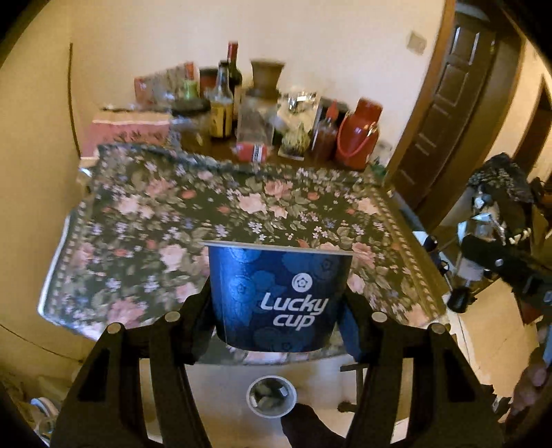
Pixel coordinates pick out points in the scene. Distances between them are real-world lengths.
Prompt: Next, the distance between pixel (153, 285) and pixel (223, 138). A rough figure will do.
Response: ~434 mm

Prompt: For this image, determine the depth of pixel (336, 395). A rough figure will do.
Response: ~206 mm

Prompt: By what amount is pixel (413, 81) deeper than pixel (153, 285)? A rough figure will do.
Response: ~341 mm

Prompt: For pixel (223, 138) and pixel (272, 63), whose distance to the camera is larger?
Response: pixel (223, 138)

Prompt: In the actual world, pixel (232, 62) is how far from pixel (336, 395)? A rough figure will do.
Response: ~739 mm

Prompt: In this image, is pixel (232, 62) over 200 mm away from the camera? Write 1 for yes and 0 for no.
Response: 1

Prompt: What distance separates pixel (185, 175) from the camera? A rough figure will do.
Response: ~436 mm

